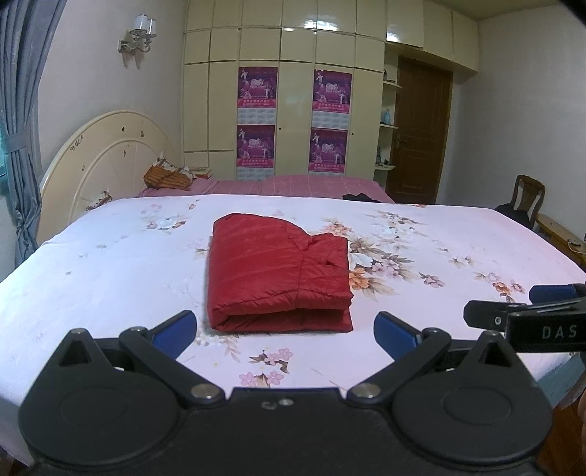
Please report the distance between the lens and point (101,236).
0.63 metres, roughly.
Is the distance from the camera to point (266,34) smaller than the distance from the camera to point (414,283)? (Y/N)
N
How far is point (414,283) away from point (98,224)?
roughly 0.89 metres
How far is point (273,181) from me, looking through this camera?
Depth: 2.19 metres.
